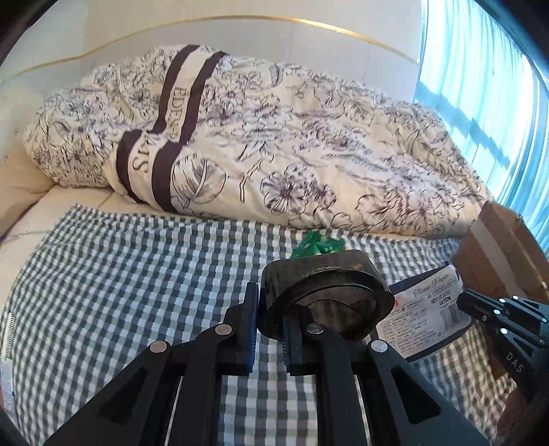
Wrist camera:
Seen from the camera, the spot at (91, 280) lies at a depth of 9 inches.
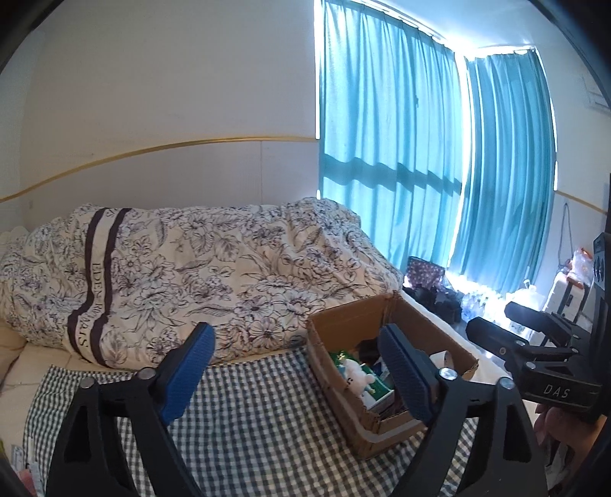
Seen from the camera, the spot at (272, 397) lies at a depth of 17 inches.
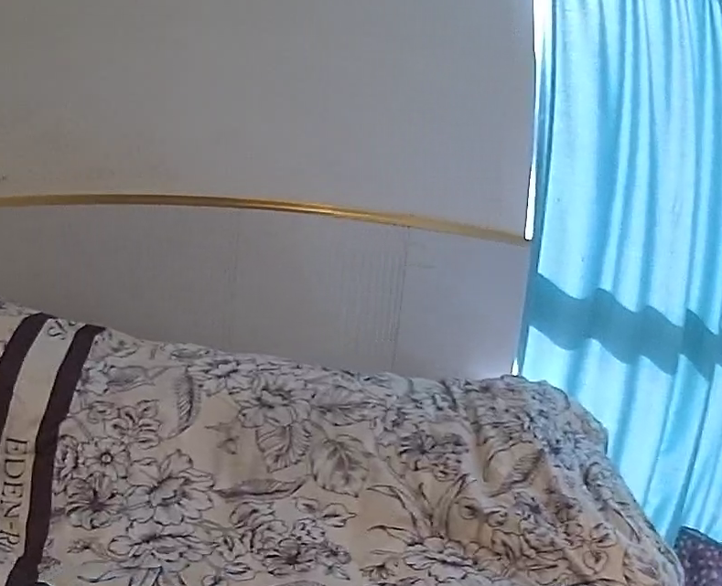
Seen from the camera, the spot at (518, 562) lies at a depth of 26 inches.
